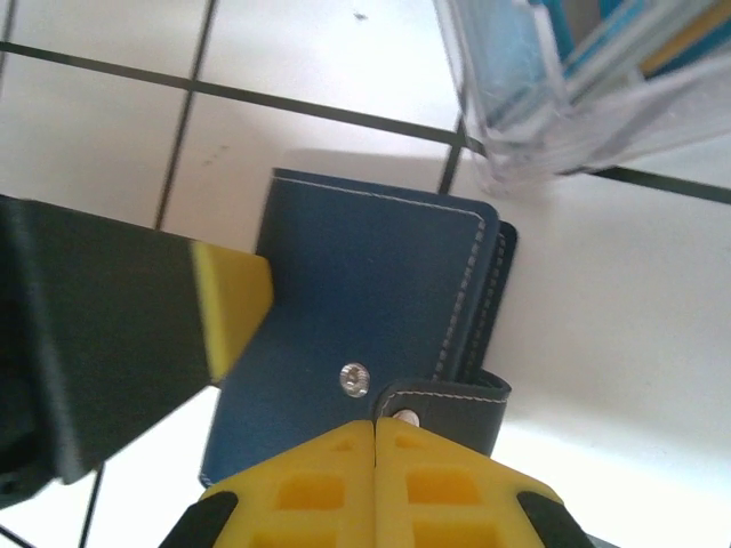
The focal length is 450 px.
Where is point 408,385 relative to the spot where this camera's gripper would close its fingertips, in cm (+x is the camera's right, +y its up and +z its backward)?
(0.8, 1.1, -0.7)

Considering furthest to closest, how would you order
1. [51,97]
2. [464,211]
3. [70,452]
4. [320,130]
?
[51,97], [320,130], [464,211], [70,452]

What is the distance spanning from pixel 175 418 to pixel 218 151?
0.325 feet

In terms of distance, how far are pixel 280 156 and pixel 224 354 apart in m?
0.07

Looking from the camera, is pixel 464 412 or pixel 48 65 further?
pixel 48 65

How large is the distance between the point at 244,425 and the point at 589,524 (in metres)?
0.10

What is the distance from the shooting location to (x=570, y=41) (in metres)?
0.09

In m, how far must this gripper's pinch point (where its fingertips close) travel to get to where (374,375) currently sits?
0.03

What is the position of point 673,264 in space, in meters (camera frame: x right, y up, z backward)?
(0.082, 0.004, -0.119)

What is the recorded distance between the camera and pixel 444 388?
102 millimetres

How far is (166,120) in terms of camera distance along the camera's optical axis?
167mm

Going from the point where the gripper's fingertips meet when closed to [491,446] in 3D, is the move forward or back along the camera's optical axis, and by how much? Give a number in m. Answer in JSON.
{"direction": "forward", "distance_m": 0.020}

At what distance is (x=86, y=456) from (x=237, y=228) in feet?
0.28

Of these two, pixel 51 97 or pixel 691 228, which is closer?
pixel 691 228

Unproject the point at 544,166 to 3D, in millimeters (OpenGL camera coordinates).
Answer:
(50, 32, -126)

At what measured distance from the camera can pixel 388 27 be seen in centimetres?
14.1

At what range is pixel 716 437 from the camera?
116 millimetres

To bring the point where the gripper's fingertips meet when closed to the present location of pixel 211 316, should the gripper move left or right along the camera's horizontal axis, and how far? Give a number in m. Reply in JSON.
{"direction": "left", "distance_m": 0.039}

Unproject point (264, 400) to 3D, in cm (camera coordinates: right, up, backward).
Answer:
(-3.0, -3.6, -13.5)

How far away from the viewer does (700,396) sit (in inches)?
4.62

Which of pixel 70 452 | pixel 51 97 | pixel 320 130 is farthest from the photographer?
pixel 51 97

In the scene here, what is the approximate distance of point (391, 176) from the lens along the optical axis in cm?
14.2

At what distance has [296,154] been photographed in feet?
0.50

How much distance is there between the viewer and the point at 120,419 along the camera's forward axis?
0.315 feet

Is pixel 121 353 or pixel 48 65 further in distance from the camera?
pixel 48 65

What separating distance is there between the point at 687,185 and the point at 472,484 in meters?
0.10

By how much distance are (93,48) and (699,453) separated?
0.25 meters
